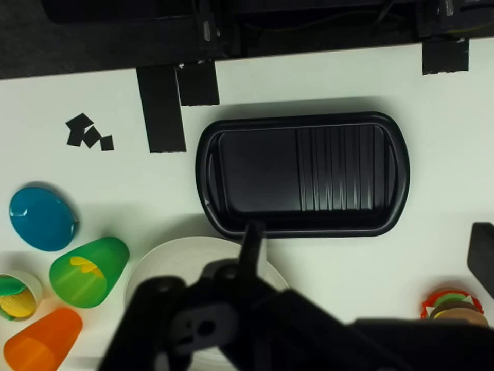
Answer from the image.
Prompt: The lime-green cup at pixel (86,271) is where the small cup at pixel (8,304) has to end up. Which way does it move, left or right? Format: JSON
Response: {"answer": "right"}

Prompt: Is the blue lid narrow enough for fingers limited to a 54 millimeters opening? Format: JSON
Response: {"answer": false}

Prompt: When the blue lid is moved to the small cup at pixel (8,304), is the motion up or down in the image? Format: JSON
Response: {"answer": "down"}

